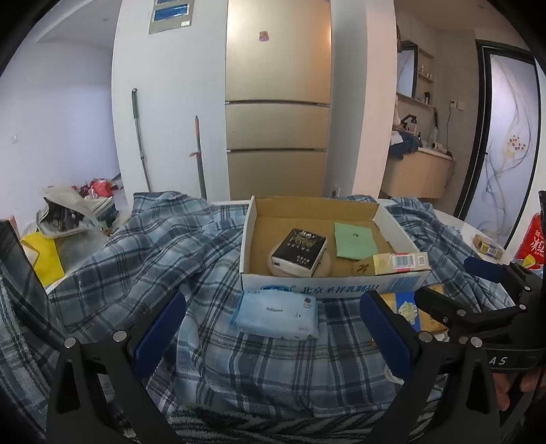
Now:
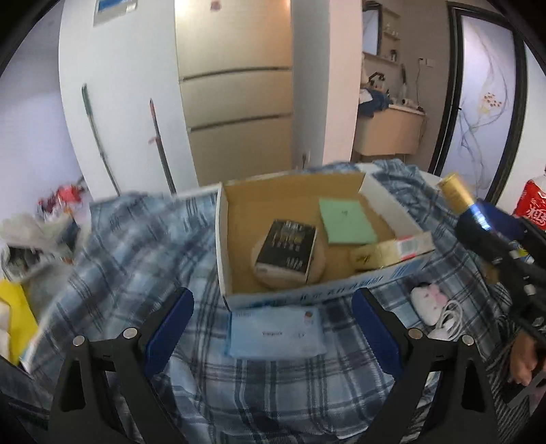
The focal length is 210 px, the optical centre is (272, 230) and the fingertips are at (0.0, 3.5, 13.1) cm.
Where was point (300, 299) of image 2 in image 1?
[303, 290]
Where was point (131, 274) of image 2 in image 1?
[163, 251]
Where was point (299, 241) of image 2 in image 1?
[310, 245]
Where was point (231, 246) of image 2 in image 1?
[253, 246]
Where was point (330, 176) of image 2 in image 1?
[348, 203]
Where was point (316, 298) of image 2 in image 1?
[317, 294]
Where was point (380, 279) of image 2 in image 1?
[376, 287]
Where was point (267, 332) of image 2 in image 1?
[270, 308]
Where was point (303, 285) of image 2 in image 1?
[307, 277]
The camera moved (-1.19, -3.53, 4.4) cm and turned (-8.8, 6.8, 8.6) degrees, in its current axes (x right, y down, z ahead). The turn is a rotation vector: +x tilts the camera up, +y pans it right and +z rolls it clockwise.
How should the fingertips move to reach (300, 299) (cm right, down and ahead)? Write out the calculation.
In image 1: (303, 290)
Lens distortion: small
With the camera's turn undone = (303, 290) rotated by (8.8, -6.8, -8.6) degrees = (283, 253)
Shift in y = 253 − 299 = -46 px
Pixels from centre = 253 − 230 = 23 px
Depth = (focal length × move down − pixels from centre × move ahead) ÷ shift = (210 × (-3.53) − 23 × 4.4) ÷ (-46) = (-741.3 − 101.2) ÷ (-46) = -842.5 ÷ (-46) = 18.3 cm
Right of the camera ≈ 2.5 cm
Down from the camera ≈ 6.2 cm
From the fingertips = (right, down, depth) − fingertips = (2.5, 6.2, 18.3) − (0.0, 3.5, 13.1) = (2.5, 2.7, 5.2) cm
Would closing now pinch that exact spot? no
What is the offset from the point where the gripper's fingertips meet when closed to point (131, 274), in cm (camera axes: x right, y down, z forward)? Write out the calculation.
In image 1: (163, 251)
Lens distortion: too large to triangulate
Depth by eye ≈ 19.4 cm
Right of the camera ≈ -16.0 cm
Down from the camera ≈ 4.9 cm
From the fingertips = (right, down, depth) − fingertips = (-16.0, 4.9, 19.4) − (0.0, 3.5, 13.1) = (-16.0, 1.4, 6.3) cm
Would closing now pinch that exact spot? no
